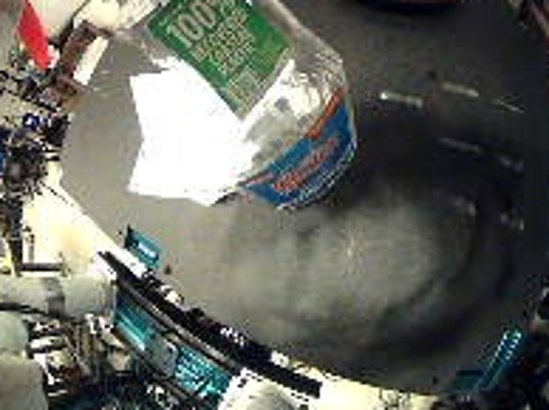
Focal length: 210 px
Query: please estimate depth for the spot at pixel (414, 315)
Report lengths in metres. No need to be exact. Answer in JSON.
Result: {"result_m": 0.18}
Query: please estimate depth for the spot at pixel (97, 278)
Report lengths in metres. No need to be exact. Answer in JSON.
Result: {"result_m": 0.40}
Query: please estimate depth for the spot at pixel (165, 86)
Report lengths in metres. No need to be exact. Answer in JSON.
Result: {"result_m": 0.29}
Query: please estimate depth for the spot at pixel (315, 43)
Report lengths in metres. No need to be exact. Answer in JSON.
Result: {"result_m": 0.08}
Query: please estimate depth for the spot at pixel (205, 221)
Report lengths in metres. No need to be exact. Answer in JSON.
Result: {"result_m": 0.27}
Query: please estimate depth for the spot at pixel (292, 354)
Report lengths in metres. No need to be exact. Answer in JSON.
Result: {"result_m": 0.21}
